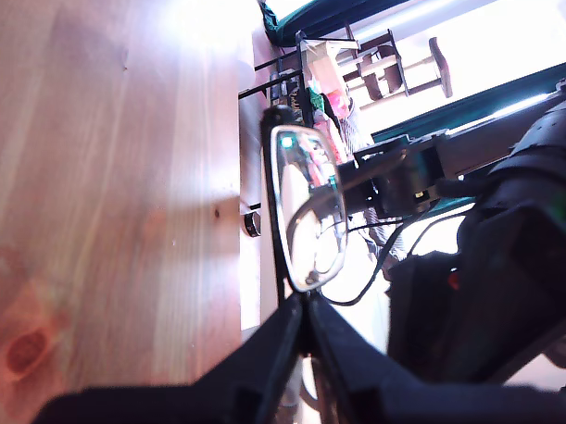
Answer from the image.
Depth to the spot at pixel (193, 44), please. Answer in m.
Roughly 0.348m.
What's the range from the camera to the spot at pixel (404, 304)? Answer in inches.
Roughly 7.8in.
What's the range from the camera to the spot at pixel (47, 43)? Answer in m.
Roughly 0.200m.
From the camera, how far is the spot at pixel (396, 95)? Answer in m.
Roughly 3.606m.
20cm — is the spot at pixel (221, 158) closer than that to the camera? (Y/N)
N.
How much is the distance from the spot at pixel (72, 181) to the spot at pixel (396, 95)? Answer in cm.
Roughly 371.3cm.
